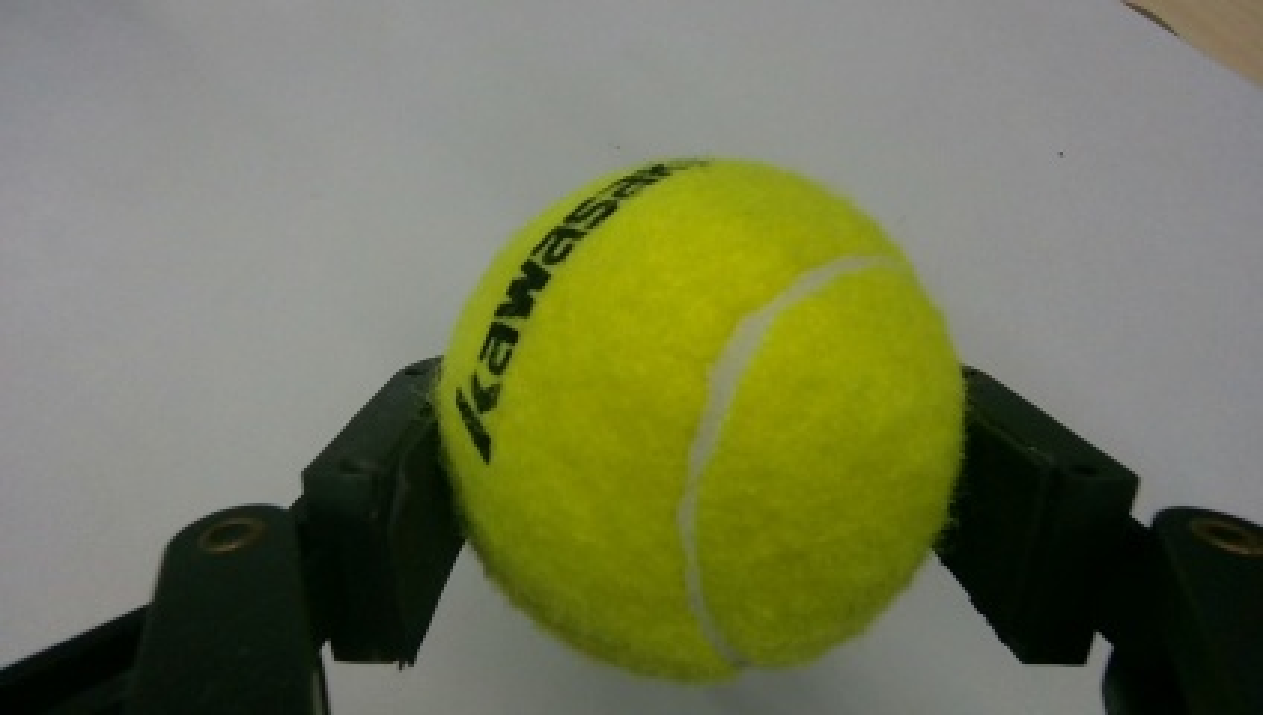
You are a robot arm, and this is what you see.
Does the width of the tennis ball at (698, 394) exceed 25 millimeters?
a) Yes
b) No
a)
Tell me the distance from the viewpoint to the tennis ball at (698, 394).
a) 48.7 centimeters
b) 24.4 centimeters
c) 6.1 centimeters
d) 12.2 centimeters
c)
